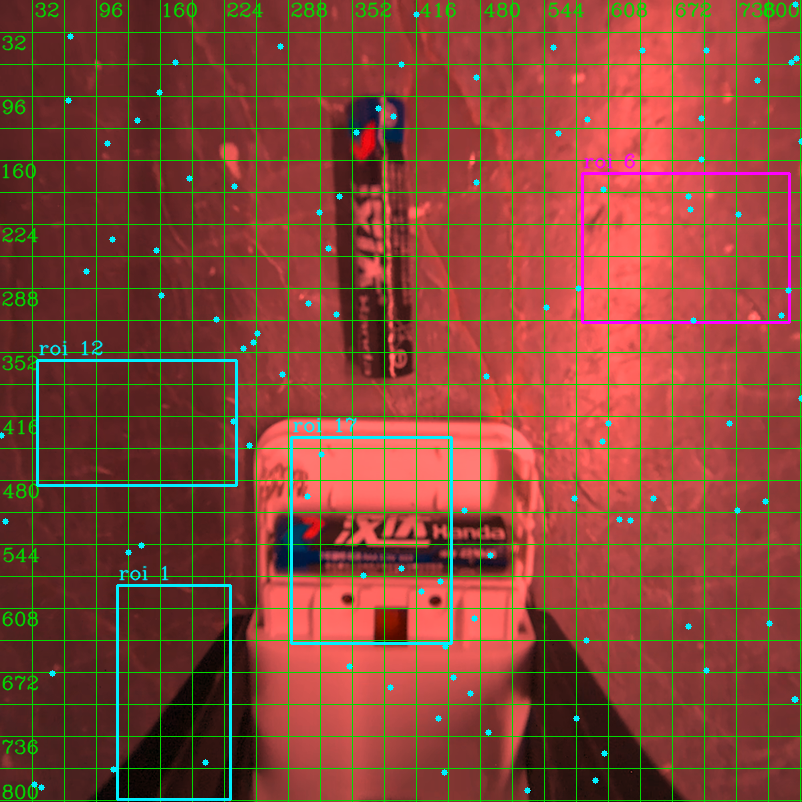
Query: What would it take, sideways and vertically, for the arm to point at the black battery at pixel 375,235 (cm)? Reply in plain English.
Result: Lining up the fingers on the black battery at pixel 375,235 means moving them 0.1 centimeters to the left and 7.5 centimeters up.
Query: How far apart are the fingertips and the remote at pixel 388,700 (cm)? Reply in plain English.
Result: The remote at pixel 388,700 sits 1.4 centimeters from the gripper's fingertips.
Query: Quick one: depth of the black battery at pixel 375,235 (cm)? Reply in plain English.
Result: Along the camera's viewing axis, the black battery at pixel 375,235 is 7.5 centimeters out.
